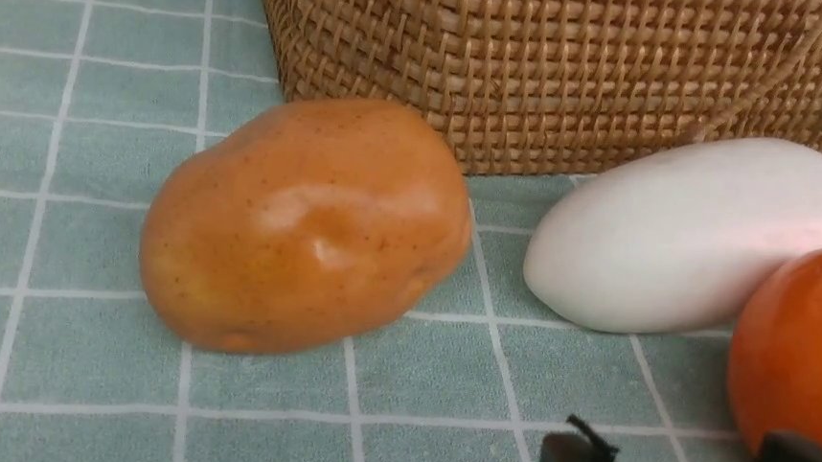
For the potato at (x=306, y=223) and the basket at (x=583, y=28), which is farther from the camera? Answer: The basket
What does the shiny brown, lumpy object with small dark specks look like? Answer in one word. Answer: Potato
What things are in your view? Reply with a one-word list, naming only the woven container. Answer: Basket
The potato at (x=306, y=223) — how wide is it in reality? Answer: 9 centimeters
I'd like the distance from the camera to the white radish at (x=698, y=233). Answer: 26 centimeters
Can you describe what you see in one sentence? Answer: A shiny brown potato-like object, a smooth white elongated object and part of a round orange-red object lie on a green cloth with white grid lines, in front of a woven basket.
